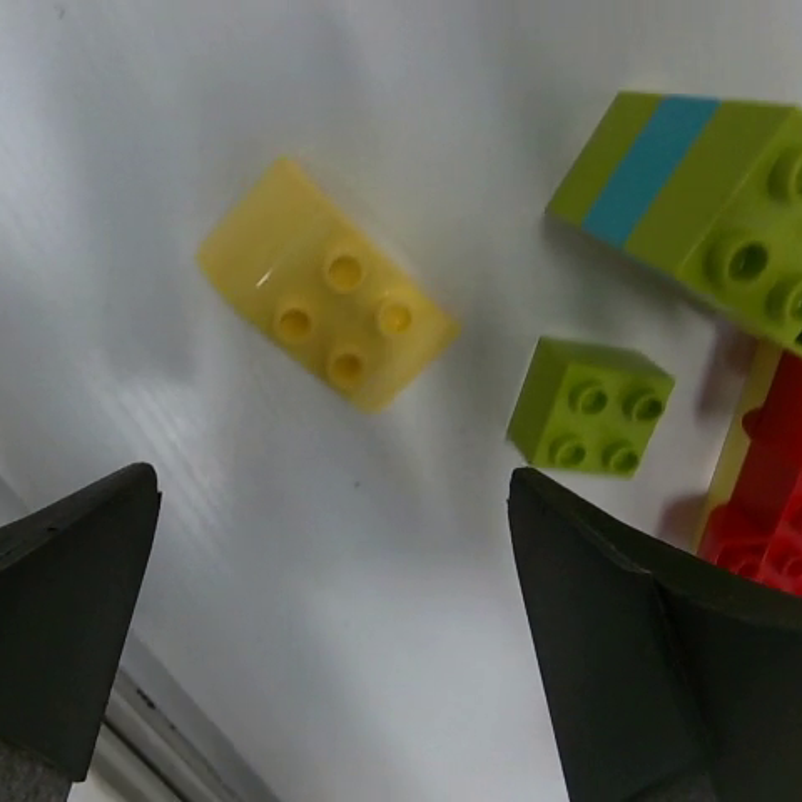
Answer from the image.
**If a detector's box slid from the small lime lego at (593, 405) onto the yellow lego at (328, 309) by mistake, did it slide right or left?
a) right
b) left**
b) left

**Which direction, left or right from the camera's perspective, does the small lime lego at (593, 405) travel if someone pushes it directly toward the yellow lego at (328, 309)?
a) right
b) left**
b) left

